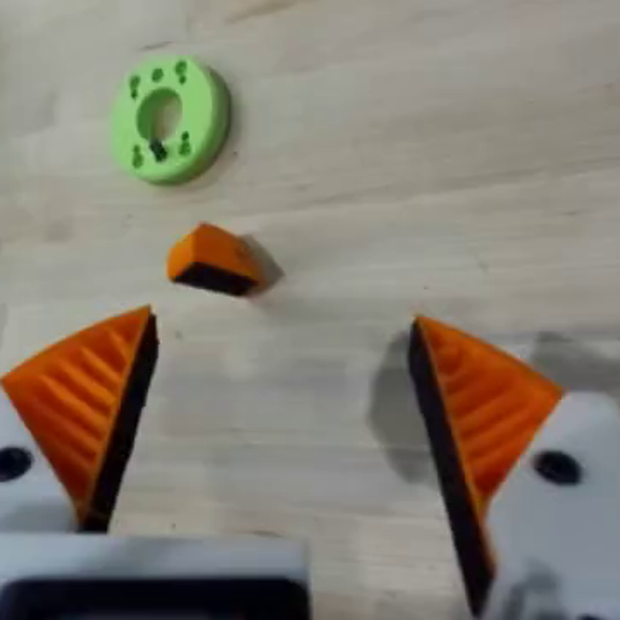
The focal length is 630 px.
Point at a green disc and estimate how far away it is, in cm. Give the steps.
Pixel: (164, 157)
Edge pixels: (170, 57), (170, 183)
Apparent size = 183 - 57 = 126 px
Physical size ≈ 8.7 cm
Depth = focal length * physical size / apparent size = 630 * 8.7 / 126 = 43.5 cm
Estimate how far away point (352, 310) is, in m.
0.379
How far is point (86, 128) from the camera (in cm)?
48.2
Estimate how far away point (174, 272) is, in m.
0.332
